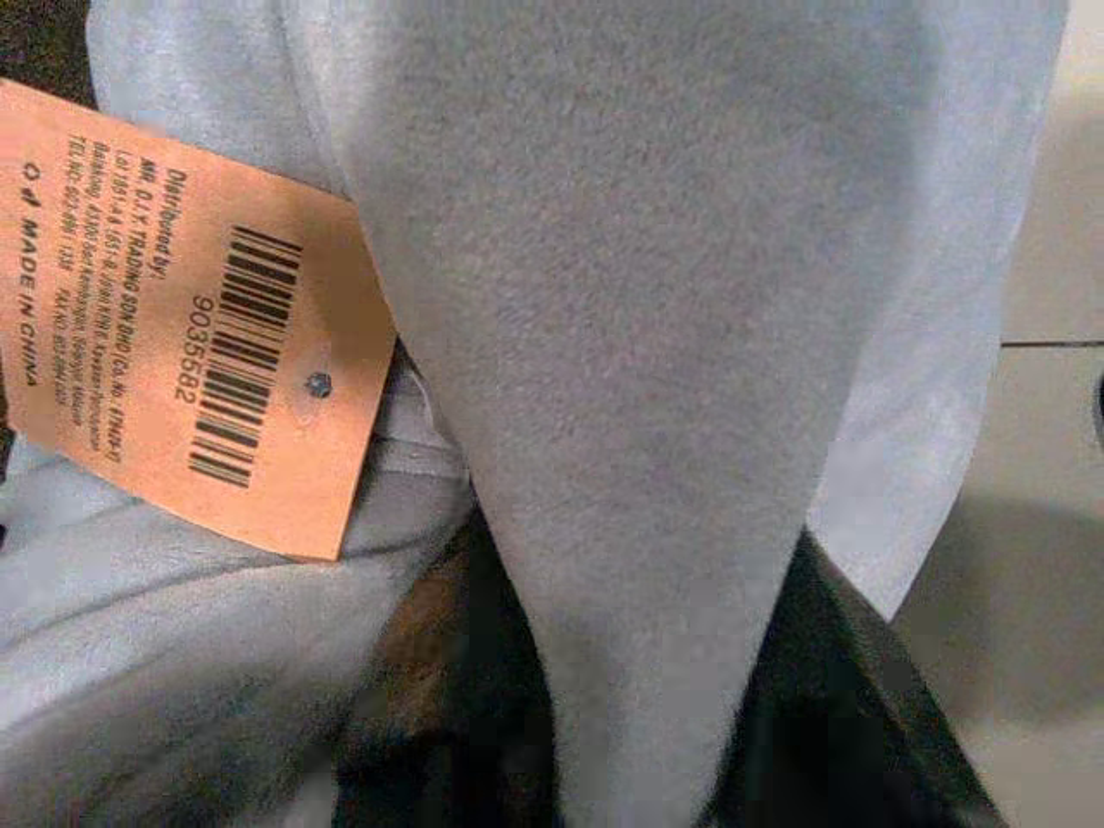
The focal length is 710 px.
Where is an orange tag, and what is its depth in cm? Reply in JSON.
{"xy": [207, 338], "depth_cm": 8.4}
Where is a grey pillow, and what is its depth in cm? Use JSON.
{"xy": [654, 345], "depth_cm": 5.6}
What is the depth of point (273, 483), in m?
0.087
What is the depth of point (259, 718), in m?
0.079
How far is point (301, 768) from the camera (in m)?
0.080
